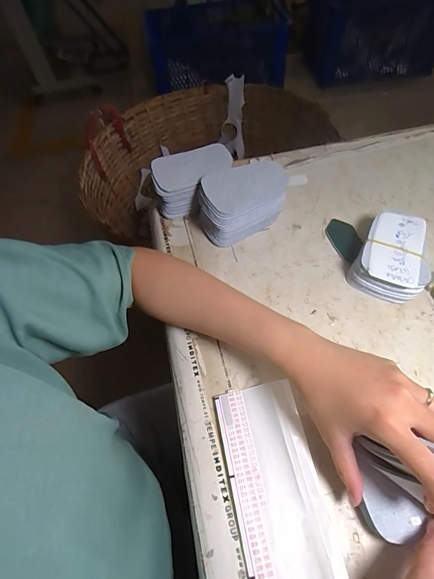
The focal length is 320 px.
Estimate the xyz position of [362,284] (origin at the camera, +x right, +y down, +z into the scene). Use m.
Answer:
(0.165, -0.006, 0.361)

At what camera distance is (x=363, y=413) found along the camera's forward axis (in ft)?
0.734

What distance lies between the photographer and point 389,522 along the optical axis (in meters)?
0.245

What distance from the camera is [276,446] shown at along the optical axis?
29.0 centimetres

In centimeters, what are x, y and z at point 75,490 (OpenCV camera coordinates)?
(-8.8, 12.5, 19.9)

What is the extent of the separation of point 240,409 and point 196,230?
0.800ft

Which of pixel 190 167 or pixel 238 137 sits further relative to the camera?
pixel 238 137

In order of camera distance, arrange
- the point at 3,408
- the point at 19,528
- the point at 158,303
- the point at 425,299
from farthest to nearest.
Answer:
the point at 425,299 → the point at 158,303 → the point at 3,408 → the point at 19,528

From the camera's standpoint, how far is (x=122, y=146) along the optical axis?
3.748 feet

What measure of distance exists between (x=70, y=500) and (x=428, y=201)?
0.517 meters

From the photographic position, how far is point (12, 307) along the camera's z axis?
0.760 feet

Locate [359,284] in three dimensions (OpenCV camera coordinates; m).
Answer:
(0.163, -0.006, 0.364)

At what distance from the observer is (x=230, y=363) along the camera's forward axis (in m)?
0.339

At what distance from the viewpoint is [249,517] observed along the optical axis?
0.869ft

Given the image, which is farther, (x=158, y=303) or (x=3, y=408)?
(x=158, y=303)

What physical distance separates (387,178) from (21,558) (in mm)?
550

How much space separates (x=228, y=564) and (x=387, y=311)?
0.284 metres

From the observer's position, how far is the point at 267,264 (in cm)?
40.0

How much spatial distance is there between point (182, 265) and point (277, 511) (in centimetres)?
24.3

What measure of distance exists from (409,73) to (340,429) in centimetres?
266.1

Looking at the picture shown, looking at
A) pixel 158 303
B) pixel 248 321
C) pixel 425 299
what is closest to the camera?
pixel 248 321

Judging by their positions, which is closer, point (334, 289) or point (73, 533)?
point (73, 533)

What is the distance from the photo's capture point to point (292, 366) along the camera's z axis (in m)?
0.260
